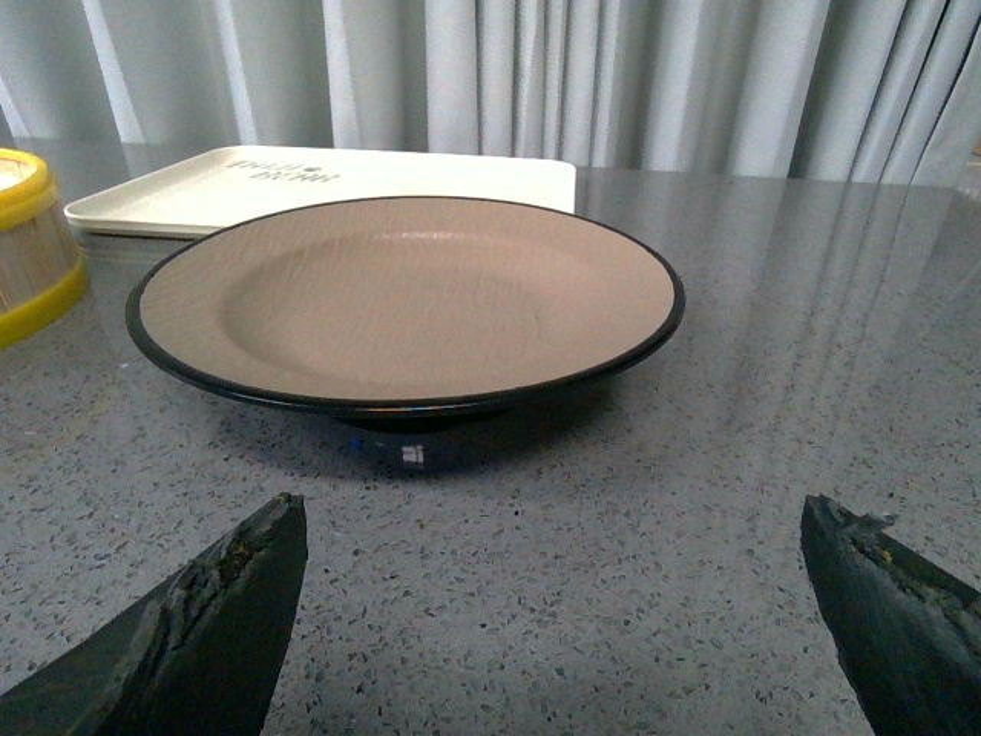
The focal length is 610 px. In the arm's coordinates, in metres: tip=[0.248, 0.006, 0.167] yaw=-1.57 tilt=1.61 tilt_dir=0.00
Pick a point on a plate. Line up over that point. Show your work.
Plate: at (406, 293)
Where the gripper would land: below the image
Offset right in the image ≈ -0.052 m
Offset up in the image ≈ 0.216 m
Image right, in the arm's axes = (cos(yaw), sin(yaw)) = (cos(-1.57), sin(-1.57)) = (0.001, -1.000)
Image up, in the arm's axes = (-sin(yaw), cos(yaw)) = (1.000, 0.001)
Move = offset right × image right + offset up × image up = -0.052 × (0.001, -1.000) + 0.216 × (1.000, 0.001) = (0.216, 0.052) m
Target = tip + move = (0.248, 0.006) + (0.216, 0.052) = (0.464, 0.058) m
Length of the move = √(0.216² + 0.052²) = 0.222 m
Already lined up (within 0.02 m)? 0.222 ≥ 0.02, so no
